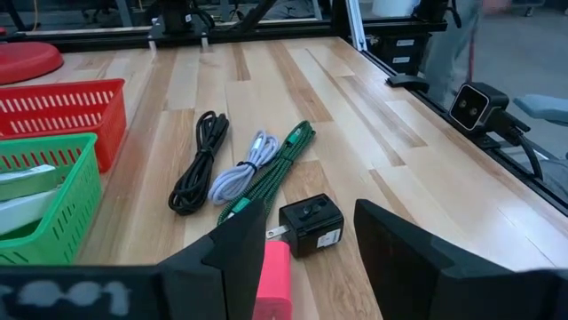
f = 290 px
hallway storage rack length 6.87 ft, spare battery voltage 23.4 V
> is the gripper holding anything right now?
It doesn't look like it's clamping anything; the fingers are apart, with a pinkish-red object close to the left one.
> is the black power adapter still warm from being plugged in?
Can't tell its temperature from a photo.
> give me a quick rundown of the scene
A wood-topped workbench seen between two dark gripper fingers, with three bundled cables (black, white and green) and a black plug-in adapter near the middle. A red basket and a green basket with some items in it are on the left, and a pinkish-red object is at the bottom near the left finger. A black boxy camera-like device is mounted by the right edge of the table.
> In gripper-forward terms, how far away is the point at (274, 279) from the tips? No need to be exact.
around 4 centimeters
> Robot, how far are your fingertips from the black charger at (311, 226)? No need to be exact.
around 10 centimeters
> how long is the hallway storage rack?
6.87 ft
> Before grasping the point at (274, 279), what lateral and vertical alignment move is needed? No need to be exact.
2 centimeters to the left, then 6 centimeters down
